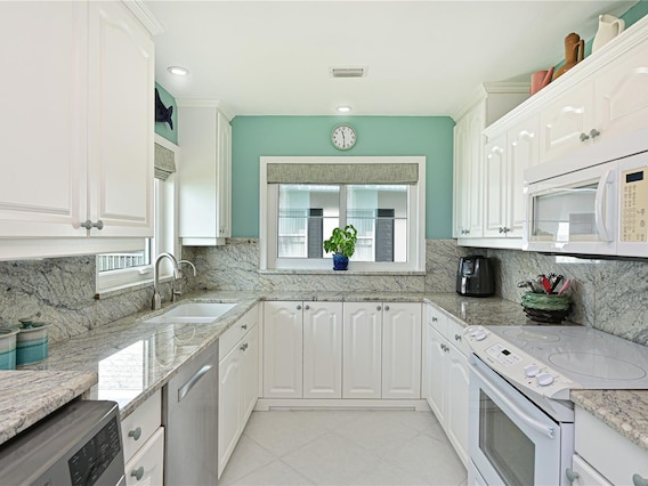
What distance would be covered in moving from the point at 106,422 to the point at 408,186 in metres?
3.03

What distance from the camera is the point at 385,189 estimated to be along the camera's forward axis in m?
3.55

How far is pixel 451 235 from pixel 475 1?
2.02 meters

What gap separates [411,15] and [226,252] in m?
2.39

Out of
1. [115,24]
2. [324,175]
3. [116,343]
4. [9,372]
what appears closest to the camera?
[9,372]

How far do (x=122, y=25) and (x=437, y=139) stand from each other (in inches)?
102

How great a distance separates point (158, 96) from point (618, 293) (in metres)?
2.95

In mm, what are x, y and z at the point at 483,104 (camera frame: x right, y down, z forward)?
(1119, -973, 2730)

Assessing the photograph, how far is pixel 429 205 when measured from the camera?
136 inches

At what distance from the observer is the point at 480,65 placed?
237 centimetres

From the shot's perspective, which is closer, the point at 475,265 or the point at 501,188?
the point at 501,188

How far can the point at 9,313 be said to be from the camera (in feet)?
4.82

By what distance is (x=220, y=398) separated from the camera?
2111mm

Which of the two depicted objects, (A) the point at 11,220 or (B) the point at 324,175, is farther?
(B) the point at 324,175

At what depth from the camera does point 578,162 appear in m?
1.48

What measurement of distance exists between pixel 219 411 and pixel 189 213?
1.63 m

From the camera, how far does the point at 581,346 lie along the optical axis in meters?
1.65

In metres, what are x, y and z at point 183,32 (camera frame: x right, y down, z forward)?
(-0.73, -1.09, 2.06)

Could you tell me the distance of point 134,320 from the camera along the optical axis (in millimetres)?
2207

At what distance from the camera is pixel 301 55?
7.48 ft

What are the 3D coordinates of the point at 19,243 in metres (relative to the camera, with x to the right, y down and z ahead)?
(-0.79, 0.00, 1.05)

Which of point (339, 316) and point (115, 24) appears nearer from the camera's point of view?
point (115, 24)

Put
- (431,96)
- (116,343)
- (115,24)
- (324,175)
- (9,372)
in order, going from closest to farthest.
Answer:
(9,372), (115,24), (116,343), (431,96), (324,175)
